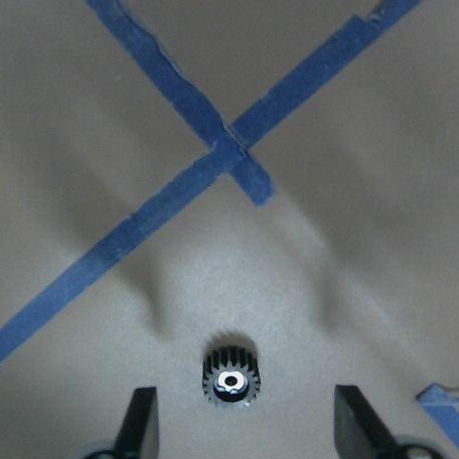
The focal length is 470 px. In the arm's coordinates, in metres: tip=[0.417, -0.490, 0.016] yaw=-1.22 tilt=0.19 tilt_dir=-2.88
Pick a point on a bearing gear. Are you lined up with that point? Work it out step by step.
Bearing gear: at (233, 378)
Where the gripper would land: (243, 387)
Gap right in the image ~ -0.004 m
Gap up in the image ~ 0.003 m
Image right, in the arm's axes = (cos(yaw), sin(yaw)) = (cos(-1.22), sin(-1.22)) = (0.344, -0.939)
Image up, in the arm's axes = (-sin(yaw), cos(yaw)) = (0.939, 0.344)
Move = gap right * image right + gap up * image up = -0.004 * (0.344, -0.939) + 0.003 * (0.939, 0.344) = (0.001, 0.005) m
Target = tip + move = (0.417, -0.490) + (0.001, 0.005) = (0.418, -0.485) m
Distance to move = sqrt(0.001**2 + 0.005**2) = 0.005 m
Lined up (within 0.02 m)? 0.005 < 0.02, so yes
